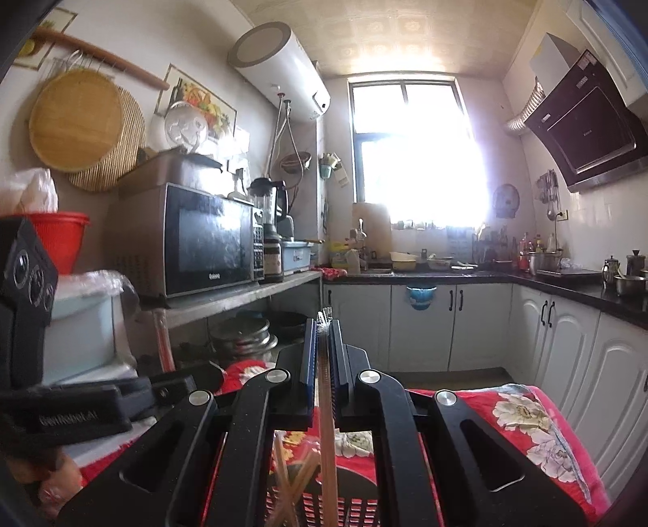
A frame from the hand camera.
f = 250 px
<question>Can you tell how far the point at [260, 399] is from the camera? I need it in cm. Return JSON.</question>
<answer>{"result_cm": 6.8}</answer>
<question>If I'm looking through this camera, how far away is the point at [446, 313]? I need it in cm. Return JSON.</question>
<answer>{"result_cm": 134.6}</answer>
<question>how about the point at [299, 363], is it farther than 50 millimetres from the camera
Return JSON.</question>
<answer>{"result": true}</answer>
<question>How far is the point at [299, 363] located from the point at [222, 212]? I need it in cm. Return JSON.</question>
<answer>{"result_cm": 66.8}</answer>
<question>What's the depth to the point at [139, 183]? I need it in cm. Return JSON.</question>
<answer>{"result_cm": 50.1}</answer>
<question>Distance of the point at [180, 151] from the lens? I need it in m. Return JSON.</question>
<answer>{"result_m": 0.487}</answer>
